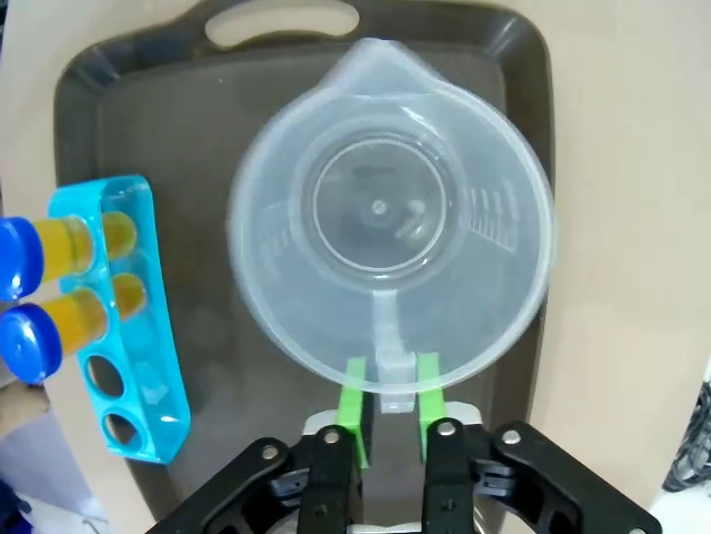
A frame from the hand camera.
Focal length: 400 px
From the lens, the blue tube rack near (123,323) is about 7 in away.
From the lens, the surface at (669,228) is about 9 in away.
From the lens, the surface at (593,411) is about 11 in away.
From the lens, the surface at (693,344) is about 10 in away.
